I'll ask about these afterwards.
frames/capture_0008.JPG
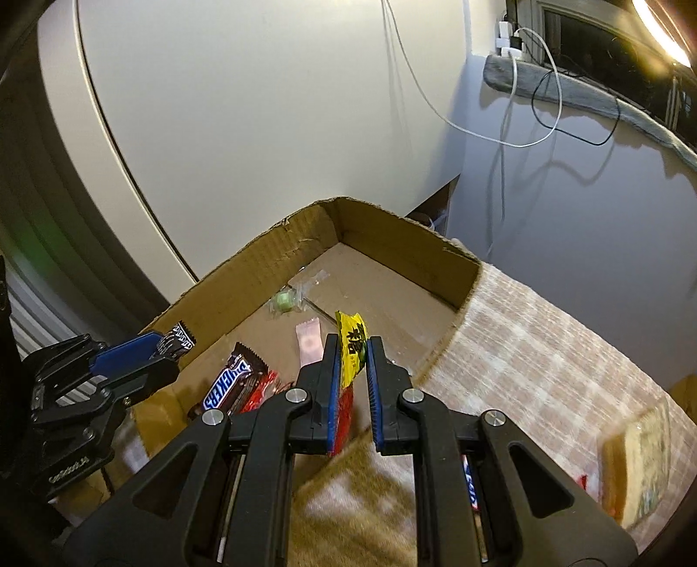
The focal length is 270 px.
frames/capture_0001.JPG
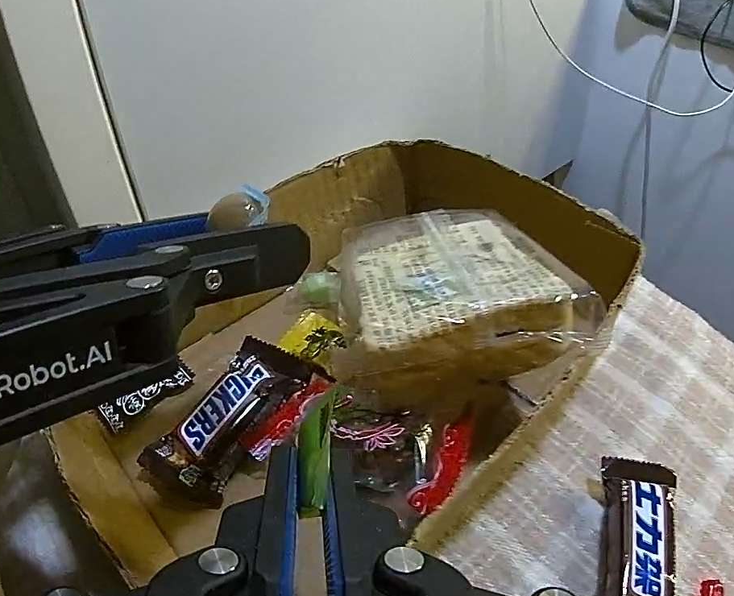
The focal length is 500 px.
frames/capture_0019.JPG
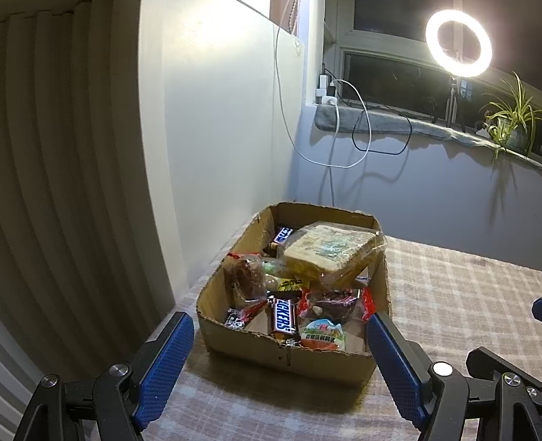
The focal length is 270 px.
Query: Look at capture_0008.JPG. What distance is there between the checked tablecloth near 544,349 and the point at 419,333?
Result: 11.7 centimeters
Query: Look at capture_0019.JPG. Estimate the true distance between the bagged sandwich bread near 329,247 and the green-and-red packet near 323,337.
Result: 11.4 centimeters
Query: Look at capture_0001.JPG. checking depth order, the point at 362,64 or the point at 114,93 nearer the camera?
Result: the point at 114,93
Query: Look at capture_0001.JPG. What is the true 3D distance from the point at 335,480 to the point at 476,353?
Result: 8.1 centimeters
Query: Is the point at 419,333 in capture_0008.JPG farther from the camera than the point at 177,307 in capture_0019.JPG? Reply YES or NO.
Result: NO
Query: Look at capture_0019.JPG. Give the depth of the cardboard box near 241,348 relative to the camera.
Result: 20.7 centimeters
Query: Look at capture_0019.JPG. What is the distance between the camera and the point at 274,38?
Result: 46.0 centimeters
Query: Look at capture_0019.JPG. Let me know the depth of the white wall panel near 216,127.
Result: 34.8 centimeters
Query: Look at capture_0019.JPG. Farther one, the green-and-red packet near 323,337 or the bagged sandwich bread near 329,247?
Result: the bagged sandwich bread
